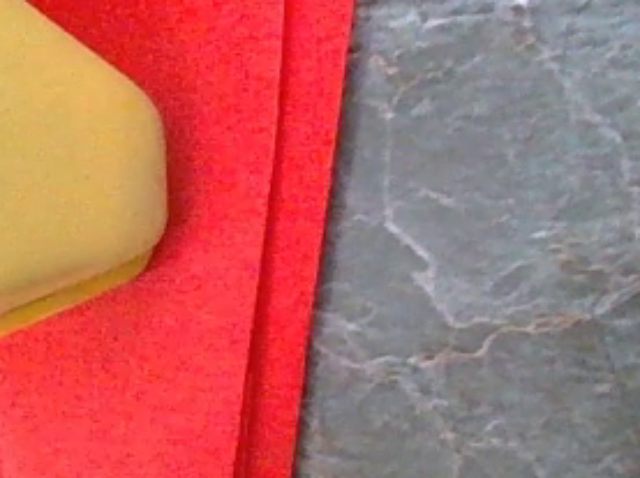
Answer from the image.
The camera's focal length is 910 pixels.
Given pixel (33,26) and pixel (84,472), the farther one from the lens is pixel (84,472).
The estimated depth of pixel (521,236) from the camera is 3 inches.
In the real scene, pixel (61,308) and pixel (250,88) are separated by 1 inch, point to point.
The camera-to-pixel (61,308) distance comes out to 3 inches.
